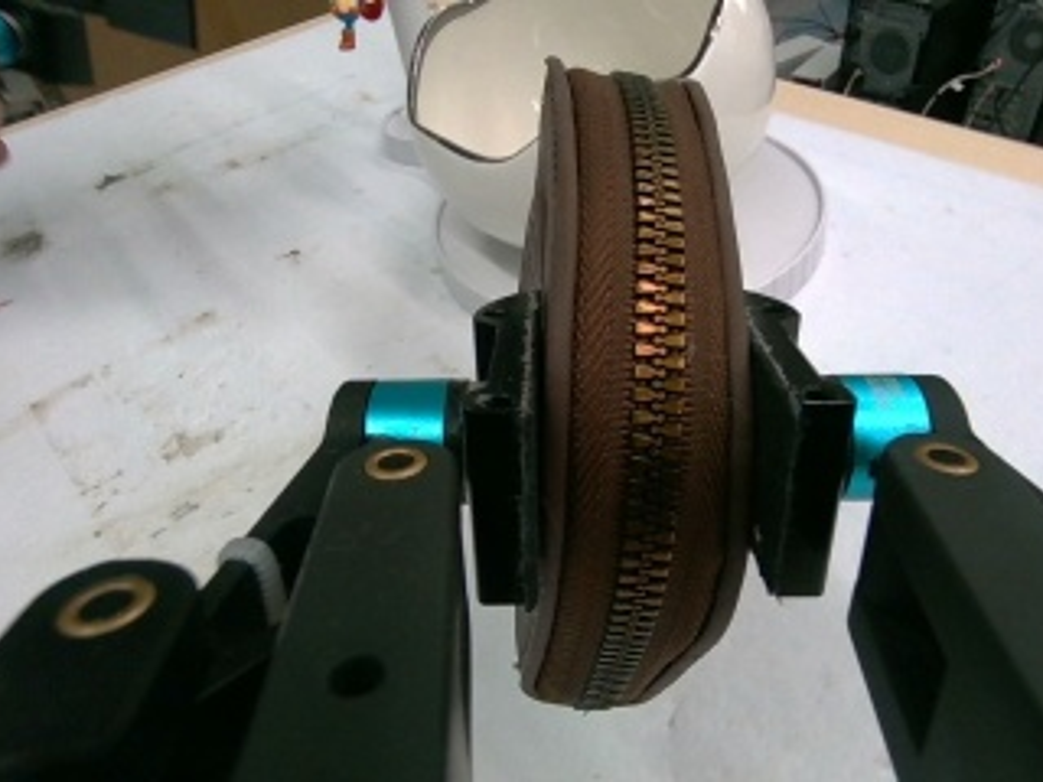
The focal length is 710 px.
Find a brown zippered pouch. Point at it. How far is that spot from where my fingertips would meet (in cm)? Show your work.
Where the fingertips would meet: pixel (628, 431), depth: about 11.2 cm
Brown zippered pouch: pixel (624, 356), depth: about 9.0 cm
Ahead = object depth - fingertip depth = 9.0 - 11.2 = -2.2 cm
Right of the fingertips: about -0.2 cm
Down from the fingertips: about -1.1 cm
Total distance = sqrt(ahead^2 + right^2 + down^2) = sqrt((-2.2)^2 + (-0.2)^2 + (-1.1)^2) = 2.5 cm
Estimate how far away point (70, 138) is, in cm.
45.8
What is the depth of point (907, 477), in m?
0.07
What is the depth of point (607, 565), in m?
0.09
